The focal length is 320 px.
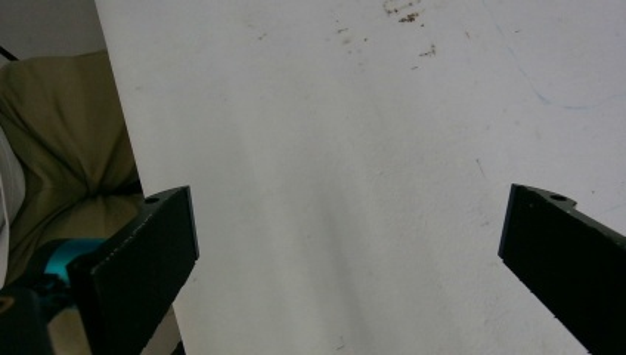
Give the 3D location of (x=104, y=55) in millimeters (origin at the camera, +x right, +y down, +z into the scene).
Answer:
(-253, -150, 387)

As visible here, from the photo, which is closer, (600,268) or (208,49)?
(600,268)

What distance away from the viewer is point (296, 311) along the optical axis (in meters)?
0.211

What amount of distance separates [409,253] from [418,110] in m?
0.104

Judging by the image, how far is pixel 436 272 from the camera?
21.4 centimetres

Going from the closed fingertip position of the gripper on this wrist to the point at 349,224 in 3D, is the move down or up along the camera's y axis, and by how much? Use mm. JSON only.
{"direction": "down", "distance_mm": 23}

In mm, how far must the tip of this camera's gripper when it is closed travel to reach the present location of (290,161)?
123

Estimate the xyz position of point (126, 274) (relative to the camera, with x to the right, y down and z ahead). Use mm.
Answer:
(-38, 20, 66)

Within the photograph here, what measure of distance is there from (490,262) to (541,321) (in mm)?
47

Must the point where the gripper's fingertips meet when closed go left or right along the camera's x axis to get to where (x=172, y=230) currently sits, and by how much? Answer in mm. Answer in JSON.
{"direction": "left", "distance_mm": 46}

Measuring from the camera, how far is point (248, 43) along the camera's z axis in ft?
0.827

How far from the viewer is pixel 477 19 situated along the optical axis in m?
0.250

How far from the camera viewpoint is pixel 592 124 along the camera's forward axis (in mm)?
231

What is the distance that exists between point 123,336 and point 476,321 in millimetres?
214

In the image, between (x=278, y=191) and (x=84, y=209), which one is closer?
(x=278, y=191)

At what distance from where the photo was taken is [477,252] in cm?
21.7

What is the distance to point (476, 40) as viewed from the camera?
24.6 cm

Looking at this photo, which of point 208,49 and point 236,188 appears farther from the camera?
point 208,49

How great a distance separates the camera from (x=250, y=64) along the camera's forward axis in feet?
0.815

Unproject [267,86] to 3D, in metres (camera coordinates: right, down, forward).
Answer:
(-0.033, -0.070, 0.244)

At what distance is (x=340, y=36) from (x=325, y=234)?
15.3 centimetres

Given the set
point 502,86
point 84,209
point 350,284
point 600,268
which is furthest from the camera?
point 84,209

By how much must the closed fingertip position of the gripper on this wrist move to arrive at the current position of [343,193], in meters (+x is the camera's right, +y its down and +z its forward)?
(0.013, 0.002, 0.114)

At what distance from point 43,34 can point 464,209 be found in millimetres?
1345

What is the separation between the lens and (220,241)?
22.1 cm

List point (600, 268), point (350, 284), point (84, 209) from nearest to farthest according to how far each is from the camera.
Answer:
1. point (600, 268)
2. point (350, 284)
3. point (84, 209)

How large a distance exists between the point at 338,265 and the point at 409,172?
0.082 metres
